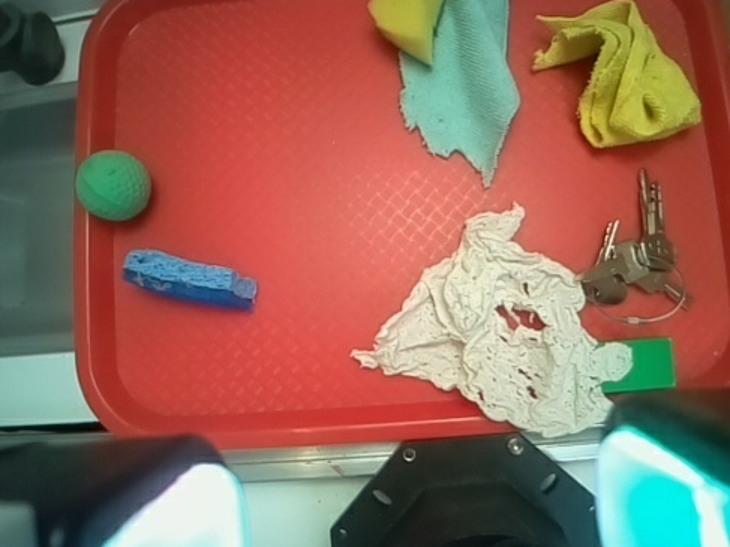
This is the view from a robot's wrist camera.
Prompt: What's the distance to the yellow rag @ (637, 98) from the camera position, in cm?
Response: It's roughly 26.9 centimeters from the lens.

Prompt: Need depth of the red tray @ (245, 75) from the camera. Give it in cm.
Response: The depth is 29.9 centimeters.

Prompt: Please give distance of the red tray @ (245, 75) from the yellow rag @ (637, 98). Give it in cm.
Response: I get 23.2 centimeters.

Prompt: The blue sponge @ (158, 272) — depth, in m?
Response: Depth: 0.264 meters.

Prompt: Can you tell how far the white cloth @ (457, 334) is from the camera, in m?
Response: Its depth is about 0.278 meters.

